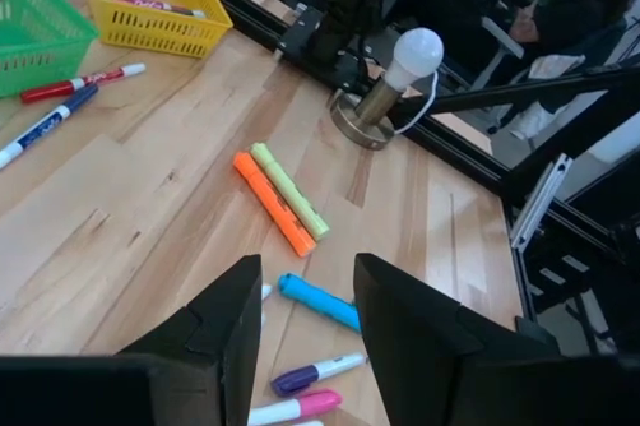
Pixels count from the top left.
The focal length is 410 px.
If rows were numbered upward starting from the bottom edge, which of the red marker at (63, 88) or the pale green highlighter at (315, 225) would be in a lower-numbered row?

the pale green highlighter

Suppose a detector swapped the horizontal pixel positions of the red marker at (63, 88) and the pale green highlighter at (315, 225), with x growing rightward. Would the x-value it gives the pale green highlighter at (315, 225) be too small or too large?

too small

If the blue-and-white marker at (0, 160) were removed, would the number of items to the left of the gripper, from the camera's view, go down?

yes

Sweeping the orange highlighter at (284, 217) farther from the red marker at (63, 88): fingers go on which side of the orange highlighter at (284, 217), left or right, in the camera view?

left

